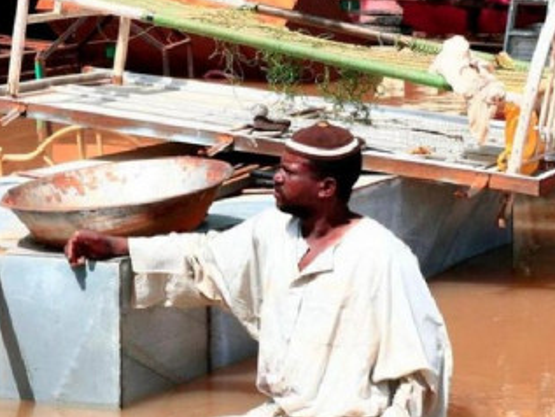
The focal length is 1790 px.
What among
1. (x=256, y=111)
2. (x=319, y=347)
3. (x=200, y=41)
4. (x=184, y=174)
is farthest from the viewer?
(x=200, y=41)

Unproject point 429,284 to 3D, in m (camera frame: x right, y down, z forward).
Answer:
(0.67, 0.33, 7.86)

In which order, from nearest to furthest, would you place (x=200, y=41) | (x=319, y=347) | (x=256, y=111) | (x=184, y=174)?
(x=319, y=347)
(x=184, y=174)
(x=256, y=111)
(x=200, y=41)

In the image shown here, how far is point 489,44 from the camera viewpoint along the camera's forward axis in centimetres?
1617

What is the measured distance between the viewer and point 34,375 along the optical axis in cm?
617

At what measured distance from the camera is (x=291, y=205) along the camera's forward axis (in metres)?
5.45

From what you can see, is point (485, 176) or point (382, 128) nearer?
point (485, 176)

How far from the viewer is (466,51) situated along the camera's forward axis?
790 cm

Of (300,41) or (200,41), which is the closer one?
(300,41)

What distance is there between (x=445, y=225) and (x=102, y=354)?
8.28 feet

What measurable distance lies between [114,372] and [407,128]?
319 cm

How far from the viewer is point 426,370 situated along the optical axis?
5.39 metres

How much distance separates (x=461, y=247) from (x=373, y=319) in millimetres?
3007

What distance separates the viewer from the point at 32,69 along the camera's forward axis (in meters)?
14.6

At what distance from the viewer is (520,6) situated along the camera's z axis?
16.9 metres

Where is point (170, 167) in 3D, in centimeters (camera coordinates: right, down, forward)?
(-40, -16, 681)

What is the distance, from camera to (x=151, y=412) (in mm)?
6104

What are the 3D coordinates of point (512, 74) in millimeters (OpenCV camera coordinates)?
(1149, -656, 8785)

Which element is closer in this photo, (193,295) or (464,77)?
(193,295)

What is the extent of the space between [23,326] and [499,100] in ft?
9.04

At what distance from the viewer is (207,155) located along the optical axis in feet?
26.2

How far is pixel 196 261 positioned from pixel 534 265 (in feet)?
9.41

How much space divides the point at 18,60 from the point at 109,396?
3.16 metres
